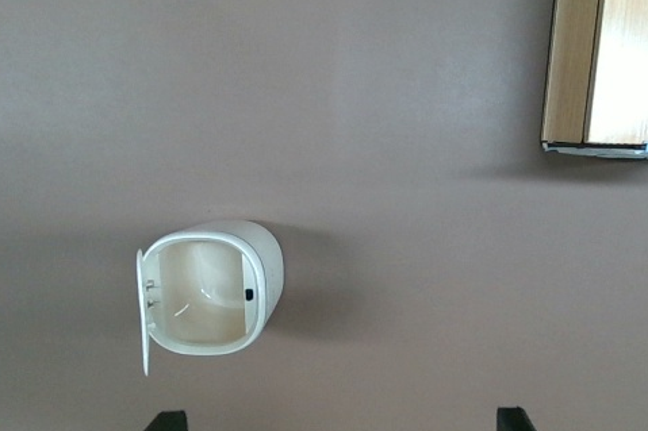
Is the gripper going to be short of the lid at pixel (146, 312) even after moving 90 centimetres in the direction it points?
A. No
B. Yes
A. No
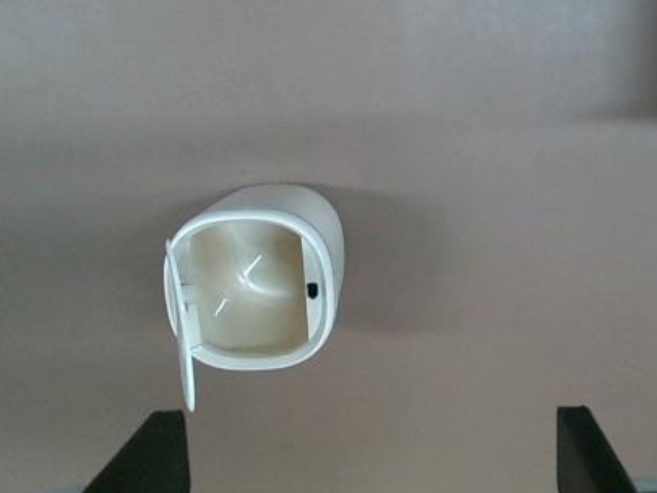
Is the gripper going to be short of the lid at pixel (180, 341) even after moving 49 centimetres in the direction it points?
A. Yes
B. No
B. No
